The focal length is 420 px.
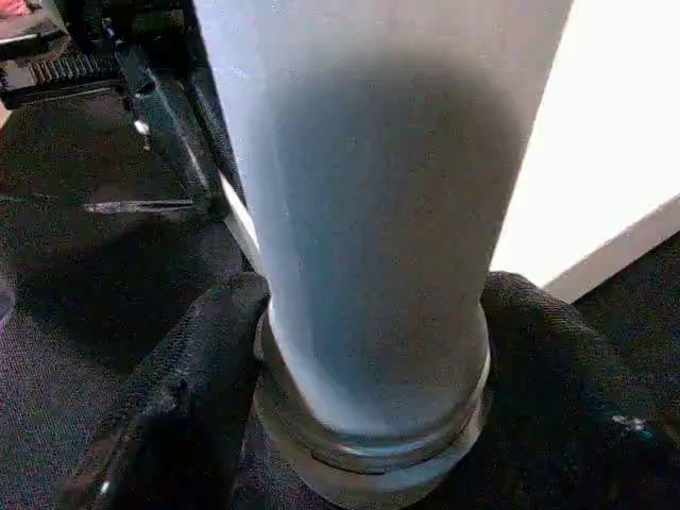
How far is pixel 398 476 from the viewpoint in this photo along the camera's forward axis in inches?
3.45

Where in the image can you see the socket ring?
(372, 458)
